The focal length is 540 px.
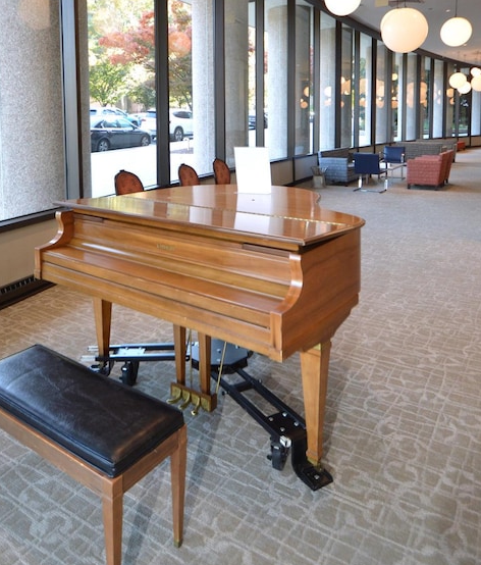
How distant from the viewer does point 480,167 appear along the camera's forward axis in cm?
1658

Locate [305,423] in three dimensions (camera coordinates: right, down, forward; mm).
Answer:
(286, 625, 2462)

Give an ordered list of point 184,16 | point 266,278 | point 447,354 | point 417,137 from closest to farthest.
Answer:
point 266,278 → point 447,354 → point 184,16 → point 417,137

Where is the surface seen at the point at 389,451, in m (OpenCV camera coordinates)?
(0.67, 0.76, 2.51)

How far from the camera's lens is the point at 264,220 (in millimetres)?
2320

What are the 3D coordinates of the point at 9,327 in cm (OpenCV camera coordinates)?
(-165, 32, 384)

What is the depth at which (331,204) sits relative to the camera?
9.81m

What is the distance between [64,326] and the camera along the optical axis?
3.90 meters

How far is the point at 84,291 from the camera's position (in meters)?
2.52

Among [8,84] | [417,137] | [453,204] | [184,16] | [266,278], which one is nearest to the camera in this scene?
[266,278]

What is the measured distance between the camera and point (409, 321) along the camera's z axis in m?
4.09

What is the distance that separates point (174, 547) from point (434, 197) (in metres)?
9.90

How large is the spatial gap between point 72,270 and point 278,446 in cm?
124

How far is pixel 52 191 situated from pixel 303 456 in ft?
11.6

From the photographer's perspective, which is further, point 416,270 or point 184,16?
point 184,16

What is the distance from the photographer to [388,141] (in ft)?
61.5

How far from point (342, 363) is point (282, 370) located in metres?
0.39

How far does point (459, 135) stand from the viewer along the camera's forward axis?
25366 millimetres

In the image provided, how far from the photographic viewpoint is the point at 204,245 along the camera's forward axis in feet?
7.29

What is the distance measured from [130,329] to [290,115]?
27.8ft

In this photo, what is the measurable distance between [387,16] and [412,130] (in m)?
16.4

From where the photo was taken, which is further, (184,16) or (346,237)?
(184,16)

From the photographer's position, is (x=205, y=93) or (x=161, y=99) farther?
(x=205, y=93)
